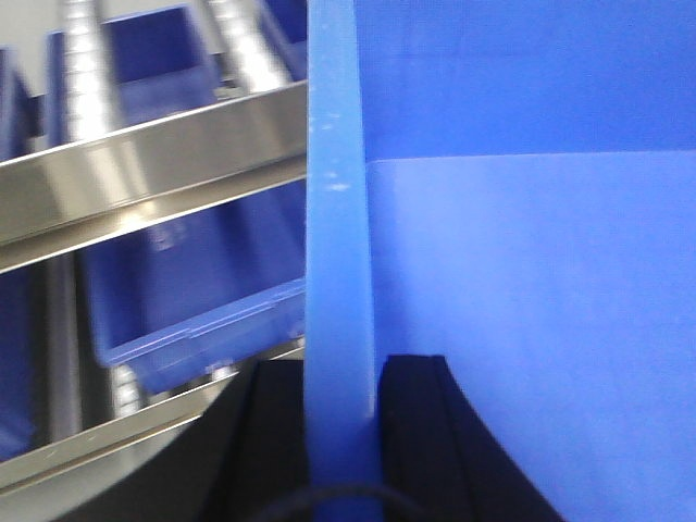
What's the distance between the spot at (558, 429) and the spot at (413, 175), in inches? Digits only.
6.5
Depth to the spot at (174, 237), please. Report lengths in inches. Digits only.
37.0
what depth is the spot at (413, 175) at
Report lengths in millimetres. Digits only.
340
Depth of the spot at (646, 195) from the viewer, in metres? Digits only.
0.323
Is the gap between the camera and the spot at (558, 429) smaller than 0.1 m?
Nope.
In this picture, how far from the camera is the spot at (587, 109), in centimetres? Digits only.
28.1
